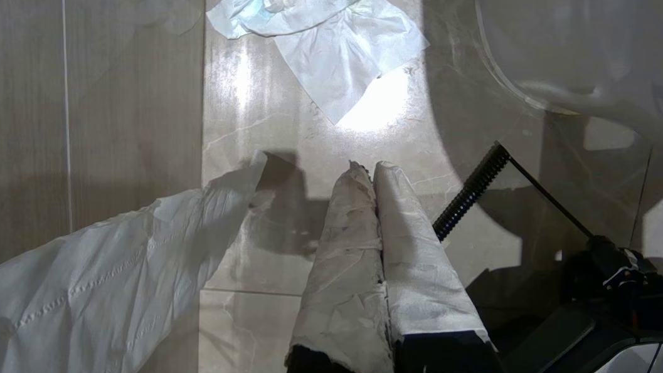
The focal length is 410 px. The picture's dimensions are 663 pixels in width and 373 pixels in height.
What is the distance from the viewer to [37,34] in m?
0.241

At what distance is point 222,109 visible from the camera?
54.9 cm

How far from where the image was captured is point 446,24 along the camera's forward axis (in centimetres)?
54.0

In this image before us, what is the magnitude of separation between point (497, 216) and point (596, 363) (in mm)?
245

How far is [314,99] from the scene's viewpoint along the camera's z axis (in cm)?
54.6

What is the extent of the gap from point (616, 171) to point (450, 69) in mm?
264

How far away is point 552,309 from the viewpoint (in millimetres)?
566

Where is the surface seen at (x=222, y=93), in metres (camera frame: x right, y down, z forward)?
(-0.143, -0.123, 0.546)

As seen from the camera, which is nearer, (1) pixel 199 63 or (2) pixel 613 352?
(2) pixel 613 352

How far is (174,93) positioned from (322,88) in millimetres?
187

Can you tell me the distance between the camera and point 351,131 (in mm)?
551

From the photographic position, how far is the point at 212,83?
0.544 m

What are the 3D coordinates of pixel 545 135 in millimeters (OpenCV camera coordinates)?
(284, -67, 541)

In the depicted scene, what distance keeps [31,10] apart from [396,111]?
1.327 ft

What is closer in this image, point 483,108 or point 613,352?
point 613,352

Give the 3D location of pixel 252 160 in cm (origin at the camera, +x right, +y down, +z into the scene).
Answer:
(-10.7, -3.4, 55.6)

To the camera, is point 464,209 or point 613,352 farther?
point 464,209

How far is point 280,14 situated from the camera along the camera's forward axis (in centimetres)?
52.4

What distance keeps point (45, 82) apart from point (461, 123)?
45.7 centimetres

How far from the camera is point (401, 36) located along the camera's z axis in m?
0.538

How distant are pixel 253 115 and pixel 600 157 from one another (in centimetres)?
46.7
